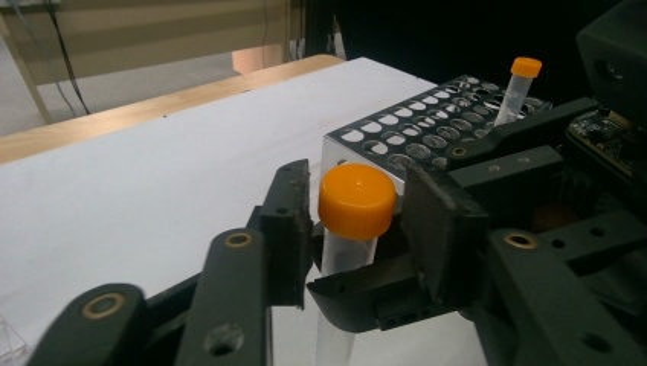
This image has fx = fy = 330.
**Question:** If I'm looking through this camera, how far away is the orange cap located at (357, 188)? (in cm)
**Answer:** Close to 9.5 centimetres.

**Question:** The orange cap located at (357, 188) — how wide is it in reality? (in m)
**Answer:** I'd estimate 0.021 metres.

